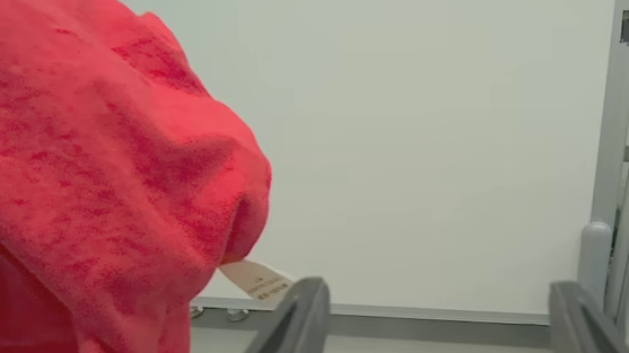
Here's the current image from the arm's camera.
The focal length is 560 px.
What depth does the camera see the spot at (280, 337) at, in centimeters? 9.4
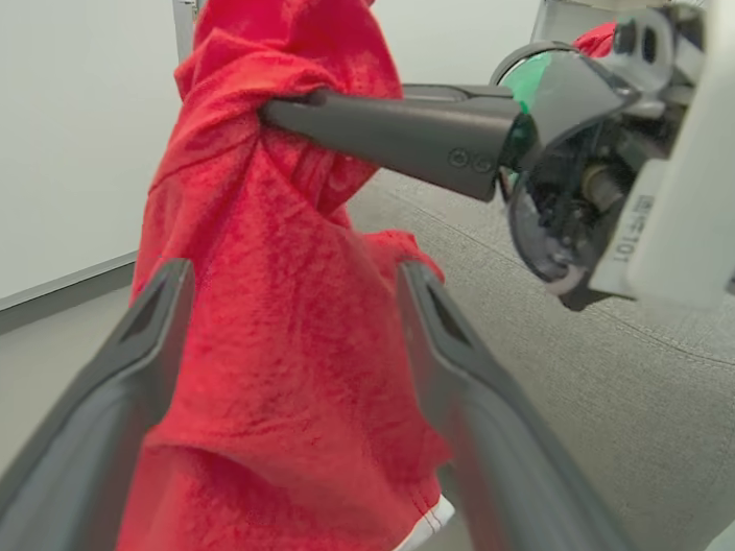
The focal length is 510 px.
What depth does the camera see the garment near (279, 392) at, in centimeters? 15.8
